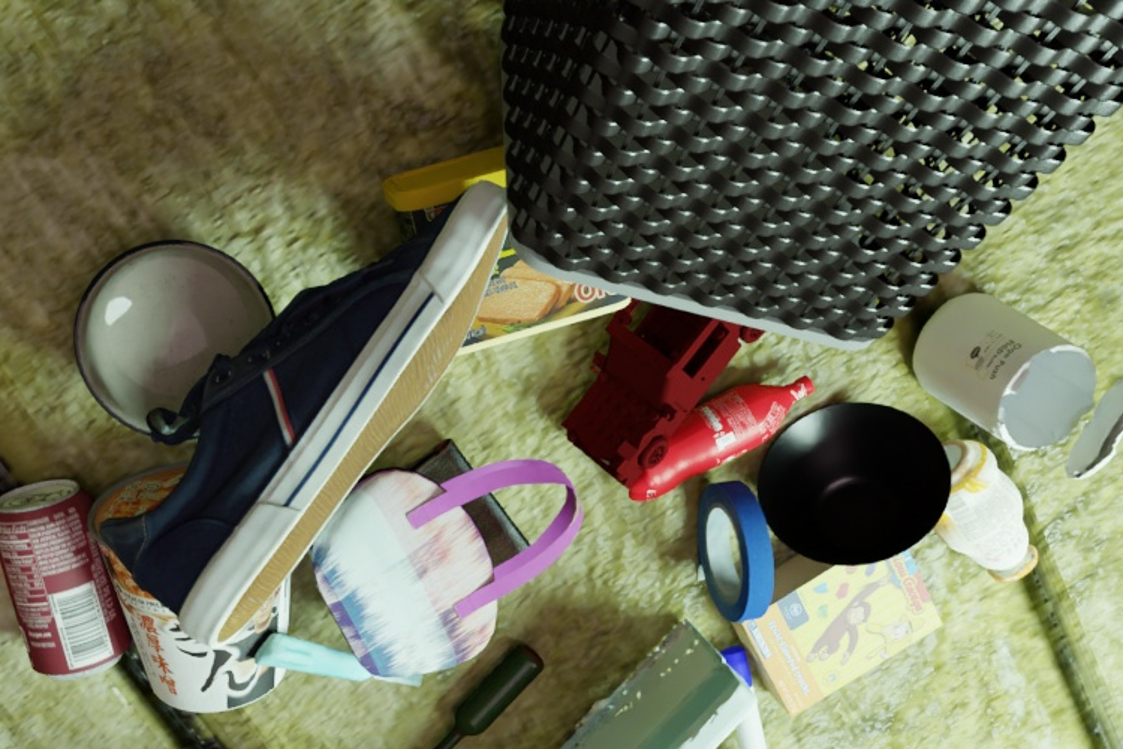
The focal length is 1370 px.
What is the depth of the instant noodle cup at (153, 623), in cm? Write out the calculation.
Opposite edges: (156, 469), (246, 706)
Physical span across the view: about 15.6 cm
Span in the image = sqrt((246 - 156)^2 + (706 - 469)^2) = 254 px
Depth = focal length * physical span / span in the image = 1370 * 15.6 / 254 = 84.1 cm
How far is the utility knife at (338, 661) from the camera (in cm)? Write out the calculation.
Opposite edges: (259, 647), (422, 676)
Physical span across the view: about 10.7 cm
Span in the image = sqrt((422 - 259)^2 + (676 - 647)^2) = 166 px
Depth = focal length * physical span / span in the image = 1370 * 10.7 / 166 = 88.3 cm
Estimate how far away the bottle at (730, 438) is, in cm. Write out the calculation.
Opposite edges: (630, 484), (812, 392)
Physical span across the view: about 13.5 cm
Span in the image = sqrt((812 - 630)^2 + (484 - 392)^2) = 204 px
Depth = focal length * physical span / span in the image = 1370 * 13.5 / 204 = 90.7 cm
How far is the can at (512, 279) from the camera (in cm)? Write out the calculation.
Opposite edges: (456, 157), (548, 329)
Physical span across the view: about 11.8 cm
Span in the image = sqrt((548 - 456)^2 + (329 - 157)^2) = 195 px
Depth = focal length * physical span / span in the image = 1370 * 11.8 / 195 = 82.9 cm
